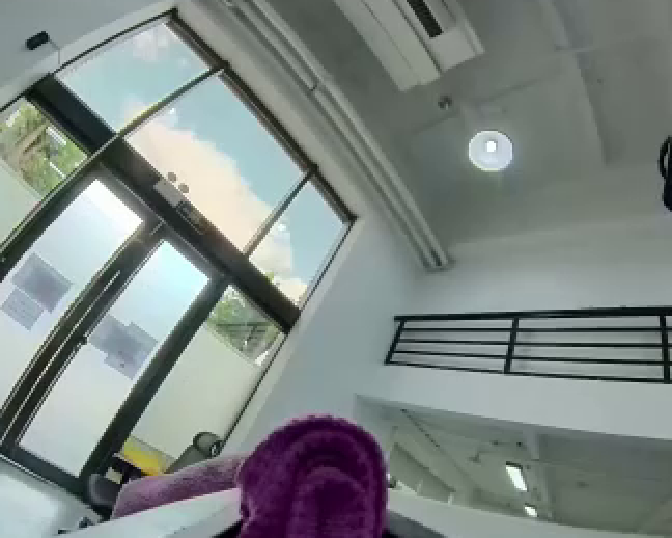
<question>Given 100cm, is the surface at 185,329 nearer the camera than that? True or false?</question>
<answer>false</answer>
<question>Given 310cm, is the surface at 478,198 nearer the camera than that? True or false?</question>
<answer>false</answer>
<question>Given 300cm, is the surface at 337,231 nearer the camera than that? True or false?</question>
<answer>false</answer>
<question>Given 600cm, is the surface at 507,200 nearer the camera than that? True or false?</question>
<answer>true</answer>
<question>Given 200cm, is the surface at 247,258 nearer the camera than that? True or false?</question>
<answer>false</answer>
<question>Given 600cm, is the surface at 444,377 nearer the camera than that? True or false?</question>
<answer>true</answer>
